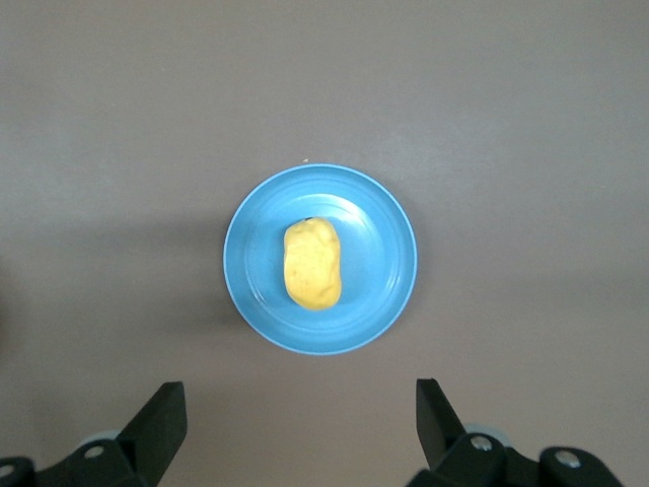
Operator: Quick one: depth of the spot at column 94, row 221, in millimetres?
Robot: I'd estimate 417 millimetres.
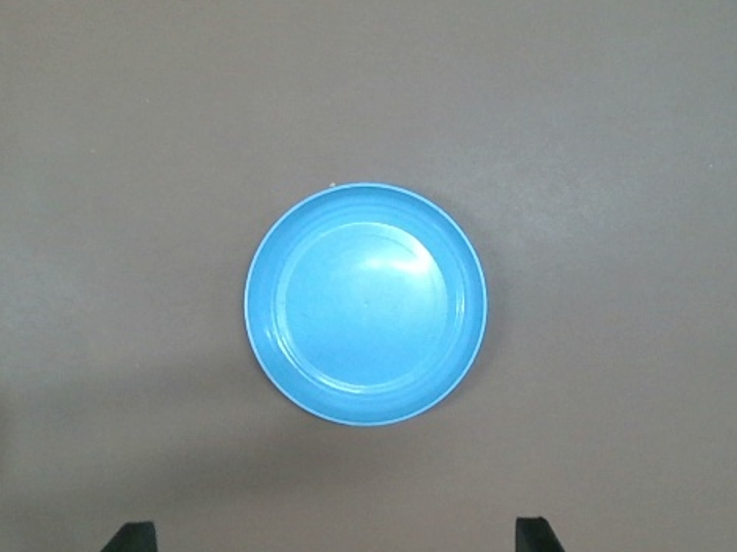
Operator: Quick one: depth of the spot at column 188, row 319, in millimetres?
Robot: I'd estimate 522 millimetres.
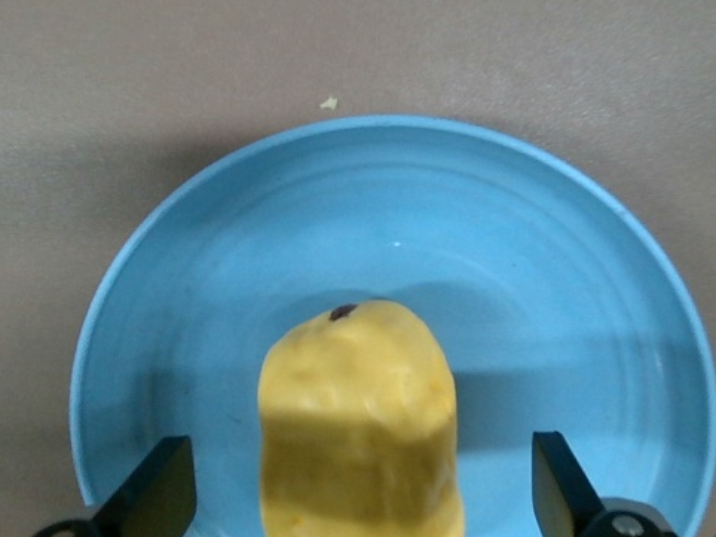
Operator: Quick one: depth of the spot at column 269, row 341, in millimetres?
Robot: I'd estimate 191 millimetres.
